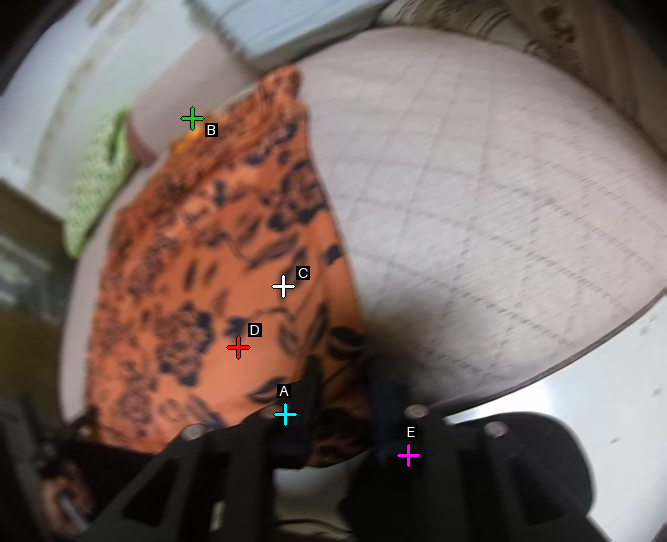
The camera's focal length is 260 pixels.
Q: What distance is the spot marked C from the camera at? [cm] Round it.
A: Its depth is about 14 cm.
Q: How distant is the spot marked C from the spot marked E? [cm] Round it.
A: roughly 11 cm
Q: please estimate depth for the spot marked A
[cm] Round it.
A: It's 7 cm away.
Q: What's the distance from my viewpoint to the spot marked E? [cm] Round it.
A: That's 6 cm.
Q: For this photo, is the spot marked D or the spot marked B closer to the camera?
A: It's the spot marked D.
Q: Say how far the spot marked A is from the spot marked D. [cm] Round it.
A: Estimated: 8 cm.
